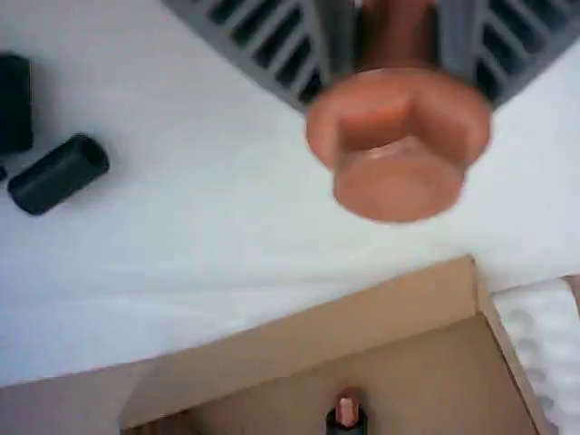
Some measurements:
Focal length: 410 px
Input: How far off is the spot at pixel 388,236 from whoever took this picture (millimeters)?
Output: 230 millimeters, roughly.
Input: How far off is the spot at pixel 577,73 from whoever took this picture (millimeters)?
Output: 186 millimeters, roughly.
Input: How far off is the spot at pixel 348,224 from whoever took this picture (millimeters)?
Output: 232 millimeters, roughly.
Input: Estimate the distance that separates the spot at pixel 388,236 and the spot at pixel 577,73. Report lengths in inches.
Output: 4.6 inches
